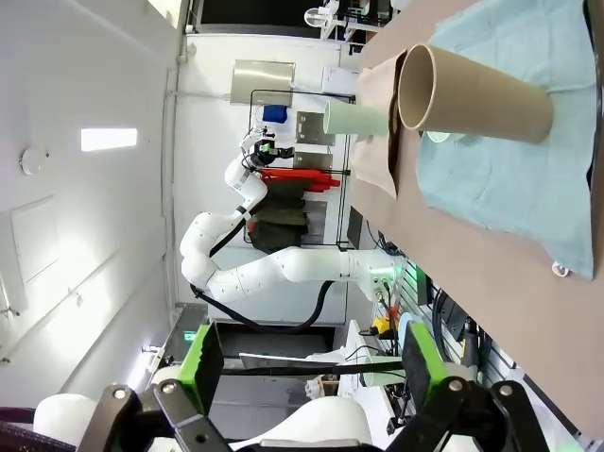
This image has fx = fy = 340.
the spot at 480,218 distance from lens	0.429m
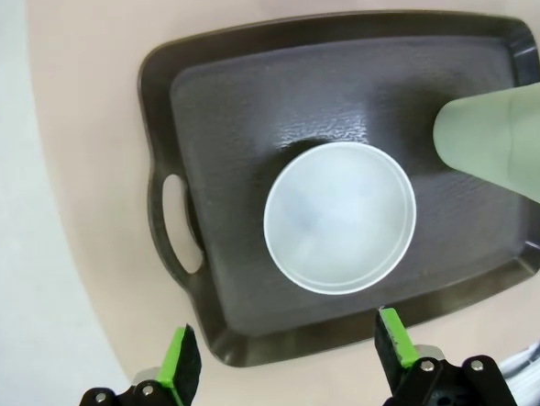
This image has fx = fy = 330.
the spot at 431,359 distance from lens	0.090m
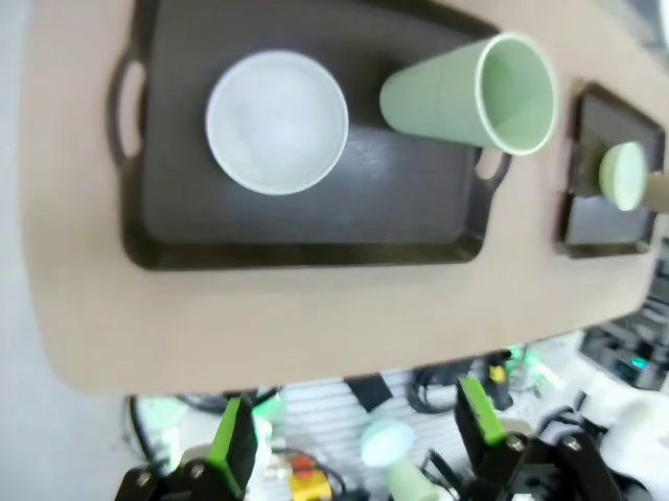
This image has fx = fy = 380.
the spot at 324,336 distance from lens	0.457m
